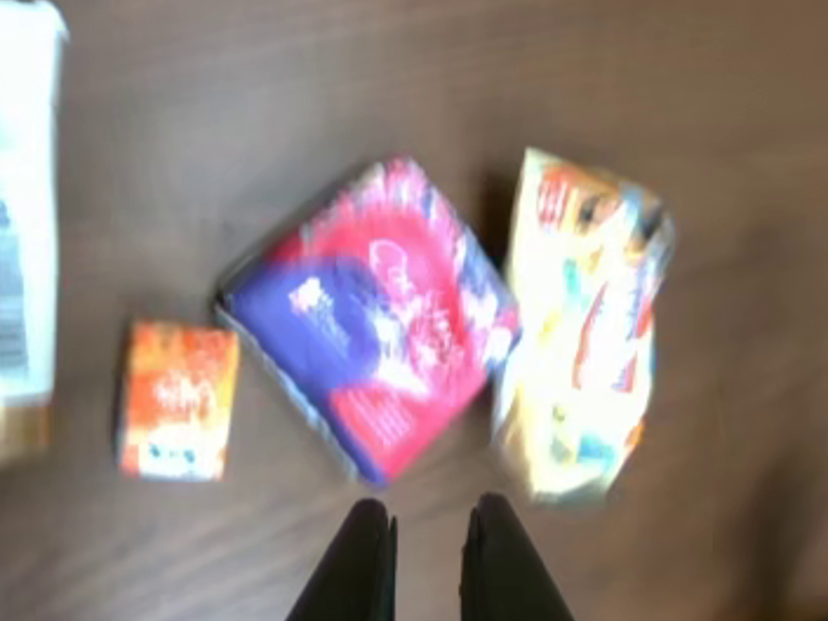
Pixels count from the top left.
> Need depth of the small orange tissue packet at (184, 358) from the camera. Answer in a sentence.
From the lens, the small orange tissue packet at (184, 358) is about 38.2 cm away.
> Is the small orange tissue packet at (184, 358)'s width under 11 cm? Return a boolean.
True
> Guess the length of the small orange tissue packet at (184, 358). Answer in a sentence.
Measured along its longest side, the small orange tissue packet at (184, 358) is about 7.6 cm.
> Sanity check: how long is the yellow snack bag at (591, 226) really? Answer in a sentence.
The actual length of the yellow snack bag at (591, 226) is close to 18.1 cm.
